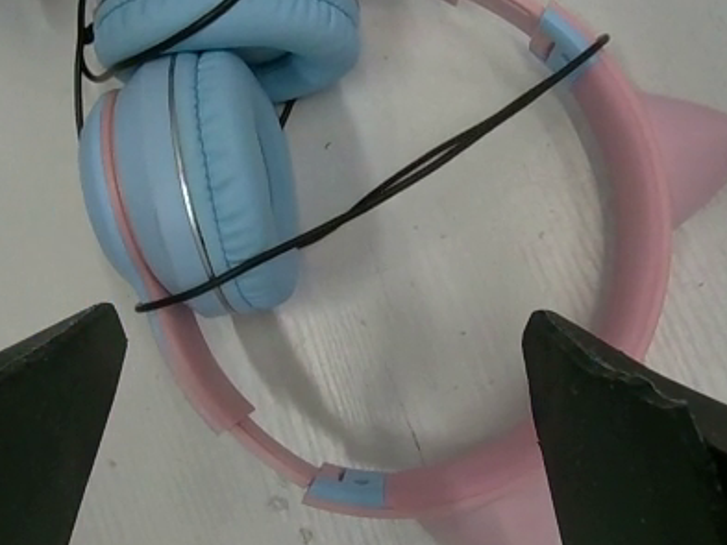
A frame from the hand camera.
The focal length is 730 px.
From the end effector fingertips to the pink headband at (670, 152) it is 15.4 cm.
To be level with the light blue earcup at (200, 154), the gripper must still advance 6.2 cm.
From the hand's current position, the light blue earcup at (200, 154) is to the left.
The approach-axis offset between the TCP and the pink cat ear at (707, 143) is 9.7 cm.
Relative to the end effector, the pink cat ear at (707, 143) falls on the right.
